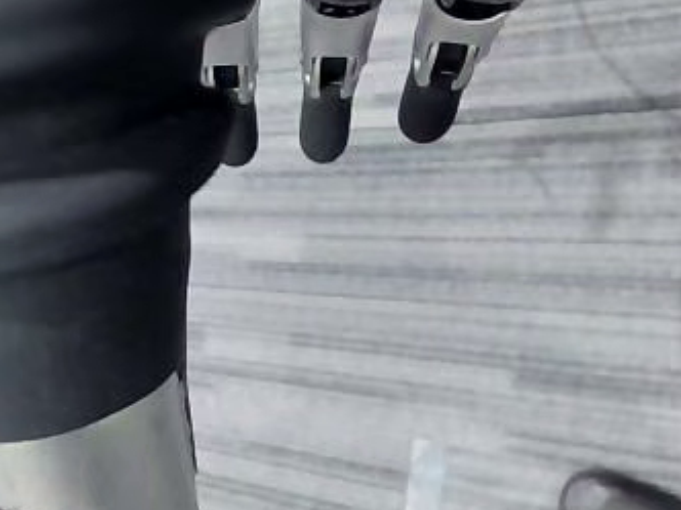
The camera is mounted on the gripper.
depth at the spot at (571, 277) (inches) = 23.9
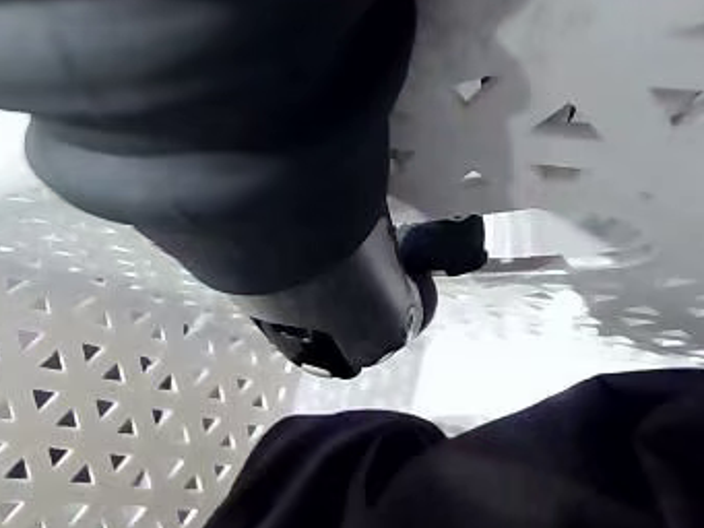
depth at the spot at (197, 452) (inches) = 9.3
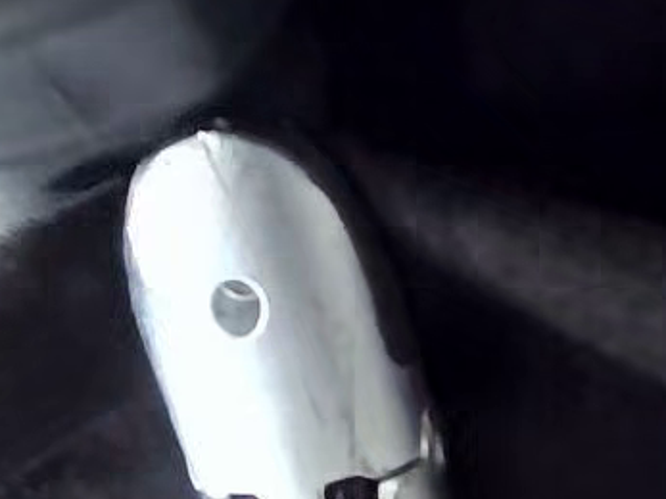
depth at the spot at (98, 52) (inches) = 3.0
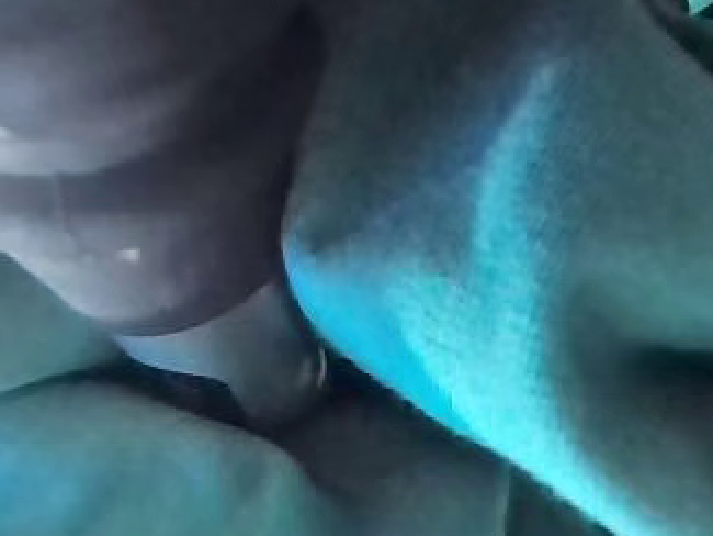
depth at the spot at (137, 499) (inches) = 2.9
